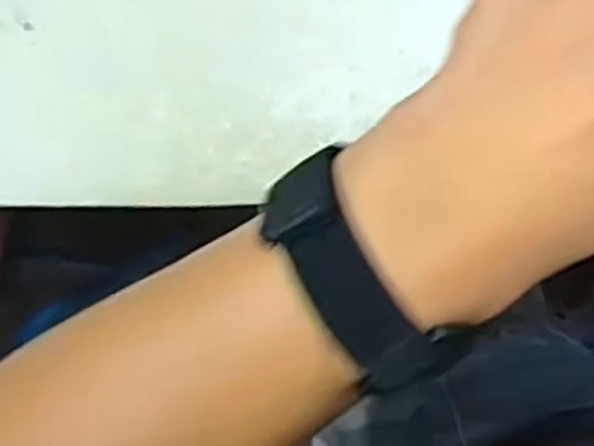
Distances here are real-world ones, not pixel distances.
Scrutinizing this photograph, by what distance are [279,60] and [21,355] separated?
0.685 feet

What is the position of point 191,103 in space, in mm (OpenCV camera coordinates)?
(-52, -62, 433)

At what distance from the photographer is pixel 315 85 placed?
411mm

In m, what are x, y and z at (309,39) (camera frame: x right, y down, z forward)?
(0.007, -0.092, 0.411)

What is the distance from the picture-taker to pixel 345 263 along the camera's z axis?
22.2 cm

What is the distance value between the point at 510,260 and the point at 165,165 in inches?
10.00

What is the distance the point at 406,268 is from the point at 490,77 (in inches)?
2.17

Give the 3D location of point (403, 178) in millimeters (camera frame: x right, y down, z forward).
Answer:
(29, -12, 217)

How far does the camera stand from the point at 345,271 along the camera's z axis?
222 mm

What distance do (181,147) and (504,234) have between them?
0.251 metres

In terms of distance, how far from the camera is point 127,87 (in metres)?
0.438

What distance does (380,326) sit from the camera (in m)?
0.223

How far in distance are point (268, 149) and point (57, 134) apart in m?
0.112

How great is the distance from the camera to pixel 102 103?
1.448ft

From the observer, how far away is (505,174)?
208mm

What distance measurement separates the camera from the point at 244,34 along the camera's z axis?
0.421 m

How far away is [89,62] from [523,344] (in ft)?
1.044

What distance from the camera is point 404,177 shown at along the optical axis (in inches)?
8.54
